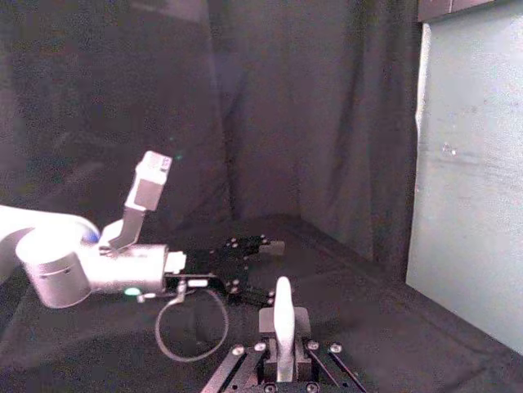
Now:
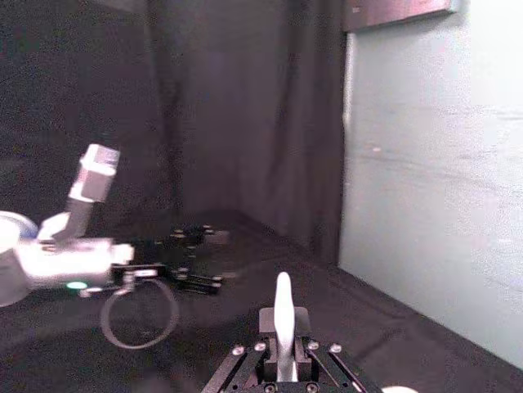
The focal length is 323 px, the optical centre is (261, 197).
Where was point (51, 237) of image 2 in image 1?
[108, 243]
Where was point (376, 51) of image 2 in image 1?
[456, 41]
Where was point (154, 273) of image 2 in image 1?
[205, 283]
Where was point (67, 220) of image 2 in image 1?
[122, 227]
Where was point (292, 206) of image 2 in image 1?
[355, 214]
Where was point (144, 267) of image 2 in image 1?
[195, 277]
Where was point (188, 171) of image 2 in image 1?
[247, 175]
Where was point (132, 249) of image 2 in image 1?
[185, 258]
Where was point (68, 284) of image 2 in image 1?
[124, 290]
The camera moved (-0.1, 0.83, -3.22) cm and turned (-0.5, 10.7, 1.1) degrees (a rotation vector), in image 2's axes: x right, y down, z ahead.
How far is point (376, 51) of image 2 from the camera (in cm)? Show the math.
Same point in image 1: (456, 41)
Lens distortion: small
Without the rotation = (456, 41) rotated by (0.5, -10.7, -1.1) degrees = (379, 48)
Disparity in x = 379 - 376 = 3 px, too small to triangulate
Depth by eye ≈ 80.5 cm
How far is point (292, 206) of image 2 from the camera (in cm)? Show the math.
Same point in image 1: (355, 214)
Lens distortion: small
Without the rotation = (355, 214) rotated by (0.5, -10.7, -1.1) degrees = (292, 209)
Disparity in y = 209 - 206 = 3 px, too small to triangulate
Depth by eye ≈ 98.2 cm
